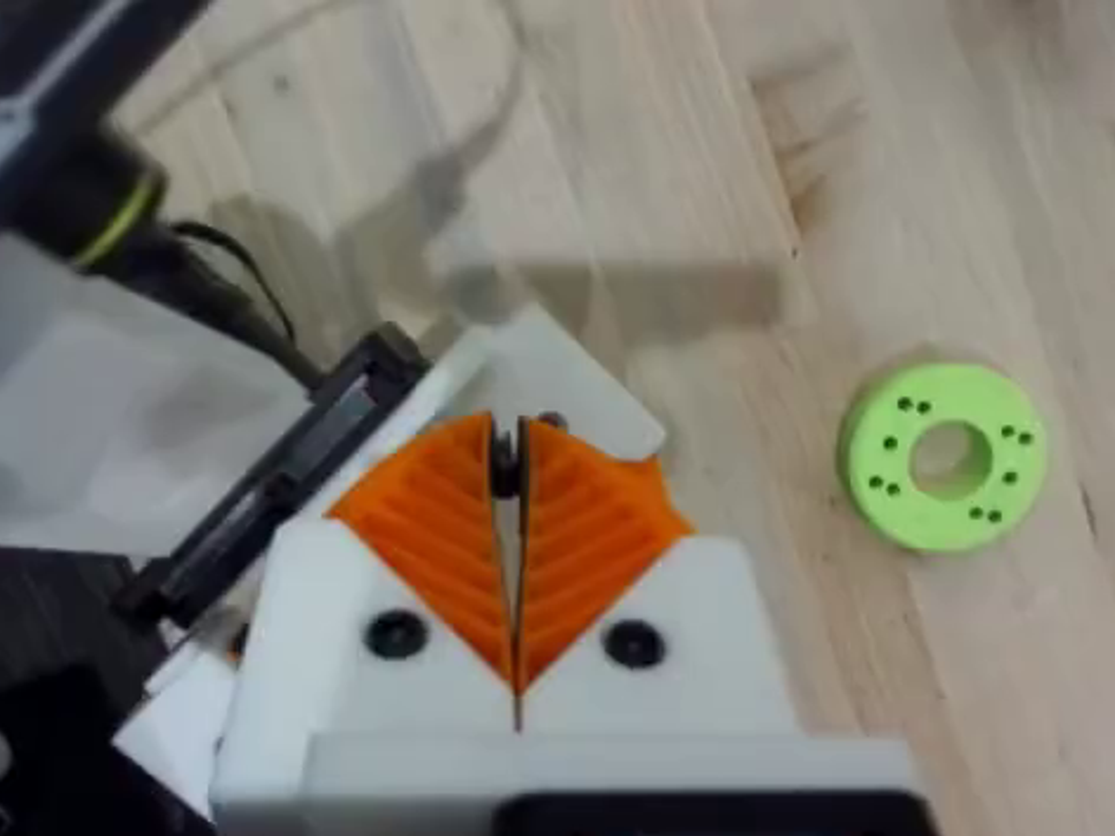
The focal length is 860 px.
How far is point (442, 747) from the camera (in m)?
0.11
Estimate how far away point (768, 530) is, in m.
0.42
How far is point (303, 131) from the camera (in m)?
0.40
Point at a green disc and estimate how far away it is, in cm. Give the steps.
Pixel: (946, 511)
Opposite edges: (839, 458), (1045, 458)
Size in the image = 1045 - 839 = 206 px
True size ≈ 9.1 cm
Distance from the camera = focal length × true size / size in the image = 860 × 9.1 / 206 = 38.0 cm
